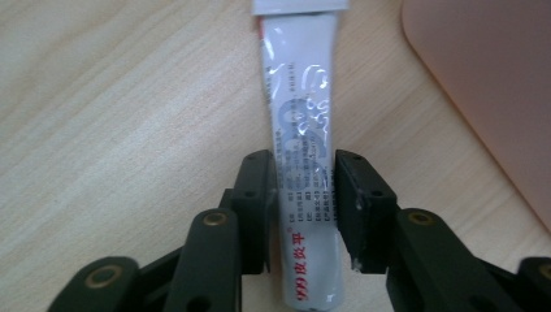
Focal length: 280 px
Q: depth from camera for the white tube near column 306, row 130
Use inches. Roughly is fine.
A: approximately 4 inches
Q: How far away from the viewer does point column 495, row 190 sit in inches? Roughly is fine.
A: approximately 5 inches
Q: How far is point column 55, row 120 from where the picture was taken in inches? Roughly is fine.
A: approximately 4 inches
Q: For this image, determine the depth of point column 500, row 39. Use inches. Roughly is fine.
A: approximately 3 inches
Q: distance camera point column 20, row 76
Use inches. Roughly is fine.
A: approximately 4 inches
